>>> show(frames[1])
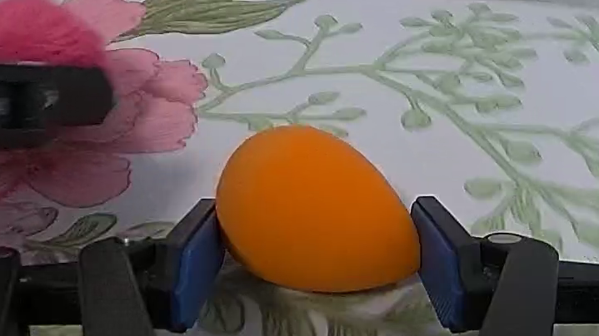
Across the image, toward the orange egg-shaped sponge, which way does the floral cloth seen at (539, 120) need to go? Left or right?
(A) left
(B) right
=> A
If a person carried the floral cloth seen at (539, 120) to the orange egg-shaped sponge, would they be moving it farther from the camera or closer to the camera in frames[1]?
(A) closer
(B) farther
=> A
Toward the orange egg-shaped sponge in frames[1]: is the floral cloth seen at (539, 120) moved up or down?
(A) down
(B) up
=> A
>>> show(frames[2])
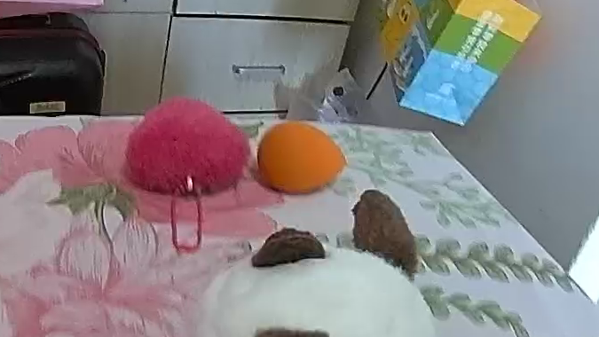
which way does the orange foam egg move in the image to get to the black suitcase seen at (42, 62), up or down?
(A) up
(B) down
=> A
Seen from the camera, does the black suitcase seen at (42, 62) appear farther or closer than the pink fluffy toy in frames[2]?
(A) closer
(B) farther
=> B
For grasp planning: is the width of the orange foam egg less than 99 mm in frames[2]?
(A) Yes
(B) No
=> A
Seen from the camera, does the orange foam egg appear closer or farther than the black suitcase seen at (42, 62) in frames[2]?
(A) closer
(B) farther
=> A
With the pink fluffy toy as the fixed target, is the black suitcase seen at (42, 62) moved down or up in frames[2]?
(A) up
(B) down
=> B
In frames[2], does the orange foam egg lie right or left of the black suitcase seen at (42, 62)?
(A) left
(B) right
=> B
